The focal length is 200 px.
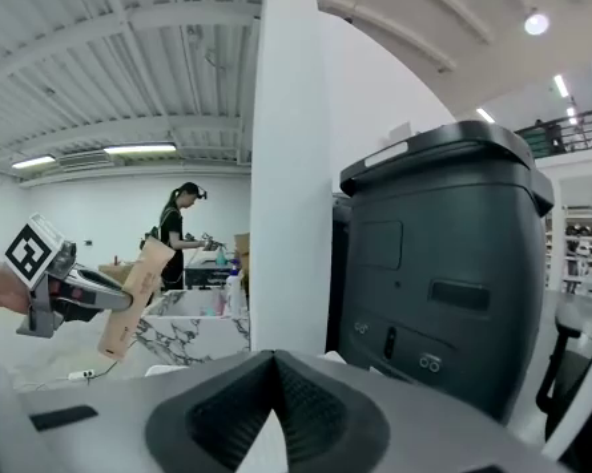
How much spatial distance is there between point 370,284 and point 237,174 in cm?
392.4

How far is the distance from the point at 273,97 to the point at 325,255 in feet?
1.773

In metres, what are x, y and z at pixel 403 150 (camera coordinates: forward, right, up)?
(0.395, 0.231, 0.183)

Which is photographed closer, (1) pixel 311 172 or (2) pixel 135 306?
(2) pixel 135 306

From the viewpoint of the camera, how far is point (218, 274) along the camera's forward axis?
1.633 meters

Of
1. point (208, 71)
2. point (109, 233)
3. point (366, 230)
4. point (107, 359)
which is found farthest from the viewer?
point (109, 233)

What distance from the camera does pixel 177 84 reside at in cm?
176.9

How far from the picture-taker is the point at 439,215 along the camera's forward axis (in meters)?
0.385

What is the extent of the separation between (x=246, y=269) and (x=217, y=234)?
236.7cm

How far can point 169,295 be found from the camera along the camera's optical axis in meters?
0.937

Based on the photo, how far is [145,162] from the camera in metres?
3.447

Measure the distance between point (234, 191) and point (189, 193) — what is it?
2250mm

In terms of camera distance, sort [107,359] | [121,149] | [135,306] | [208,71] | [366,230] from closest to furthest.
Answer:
[135,306] → [366,230] → [107,359] → [208,71] → [121,149]

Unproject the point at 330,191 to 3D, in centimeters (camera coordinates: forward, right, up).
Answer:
(64.5, 11.2, 14.4)

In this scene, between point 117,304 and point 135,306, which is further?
point 135,306

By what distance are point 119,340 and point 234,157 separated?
4.126m

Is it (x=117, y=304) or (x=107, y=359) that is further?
(x=107, y=359)

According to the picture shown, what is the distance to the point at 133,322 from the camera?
0.233 metres

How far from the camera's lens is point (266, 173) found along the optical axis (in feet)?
1.892

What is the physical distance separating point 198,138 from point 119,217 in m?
2.348

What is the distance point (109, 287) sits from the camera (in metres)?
0.214

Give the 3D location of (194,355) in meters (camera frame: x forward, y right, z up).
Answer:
(0.632, -0.381, -0.457)

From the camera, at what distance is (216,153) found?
362.5cm
